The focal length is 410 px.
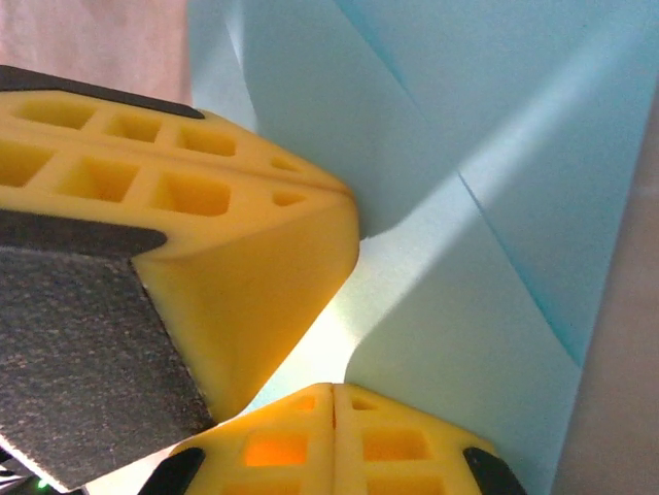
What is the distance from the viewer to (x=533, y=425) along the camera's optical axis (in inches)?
2.53

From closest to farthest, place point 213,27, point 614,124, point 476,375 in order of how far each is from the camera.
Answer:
point 614,124 → point 476,375 → point 213,27

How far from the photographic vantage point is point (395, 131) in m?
0.069

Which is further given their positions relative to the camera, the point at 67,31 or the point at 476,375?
the point at 67,31

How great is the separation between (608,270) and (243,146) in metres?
0.061

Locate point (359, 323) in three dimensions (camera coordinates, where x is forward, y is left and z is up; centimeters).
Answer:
(8.5, -0.6, -1.5)

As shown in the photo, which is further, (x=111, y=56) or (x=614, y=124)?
(x=111, y=56)

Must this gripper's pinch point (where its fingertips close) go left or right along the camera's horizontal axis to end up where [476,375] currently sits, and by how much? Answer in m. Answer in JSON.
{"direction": "right", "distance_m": 0.025}

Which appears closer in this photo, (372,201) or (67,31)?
(372,201)

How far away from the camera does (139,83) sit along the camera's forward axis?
0.123m

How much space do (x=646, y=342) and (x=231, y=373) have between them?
56 millimetres

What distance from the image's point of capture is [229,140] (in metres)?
0.077

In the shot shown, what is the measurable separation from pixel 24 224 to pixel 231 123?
0.156 ft

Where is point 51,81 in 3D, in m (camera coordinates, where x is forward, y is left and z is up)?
(0.075, 0.052, 0.032)

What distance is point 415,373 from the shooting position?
78 mm

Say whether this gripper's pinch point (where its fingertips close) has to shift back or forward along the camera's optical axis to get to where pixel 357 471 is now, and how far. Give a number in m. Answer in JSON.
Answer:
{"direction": "back", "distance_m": 0.035}

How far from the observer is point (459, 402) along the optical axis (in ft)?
0.239

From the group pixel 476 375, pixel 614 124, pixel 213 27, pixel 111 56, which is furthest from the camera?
pixel 111 56

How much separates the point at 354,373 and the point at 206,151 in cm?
5.6

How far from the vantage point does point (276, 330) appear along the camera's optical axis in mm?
64

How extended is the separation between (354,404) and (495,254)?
0.041 metres

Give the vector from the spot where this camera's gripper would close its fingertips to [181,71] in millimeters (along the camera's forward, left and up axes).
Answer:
(14, 40, 83)

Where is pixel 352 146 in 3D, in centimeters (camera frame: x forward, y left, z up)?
(7.6, -0.4, 2.0)

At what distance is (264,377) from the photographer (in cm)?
6.6

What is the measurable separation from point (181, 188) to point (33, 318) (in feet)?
0.085

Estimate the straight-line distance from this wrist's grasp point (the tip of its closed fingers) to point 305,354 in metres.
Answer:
0.013

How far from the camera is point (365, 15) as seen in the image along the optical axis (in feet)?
0.224
